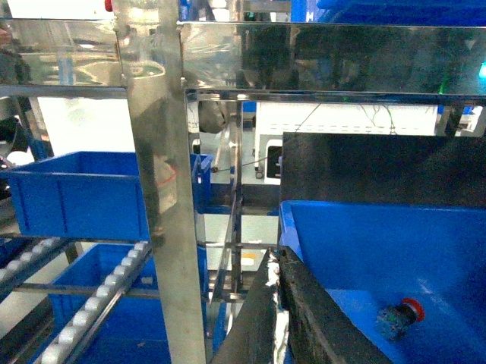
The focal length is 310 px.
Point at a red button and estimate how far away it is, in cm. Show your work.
Pixel: (400, 317)
Edge pixels: (377, 330), (422, 307)
Size in pixels = √((422 - 377)² + (330 - 307)²) = 51 px
Actual size ≈ 8.2 cm
Distance from the camera = focal length · actual size / size in pixels = 310 · 8.2 / 51 = 49.8 cm
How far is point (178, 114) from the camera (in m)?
0.189
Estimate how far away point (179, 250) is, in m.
0.238
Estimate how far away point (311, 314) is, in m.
0.070
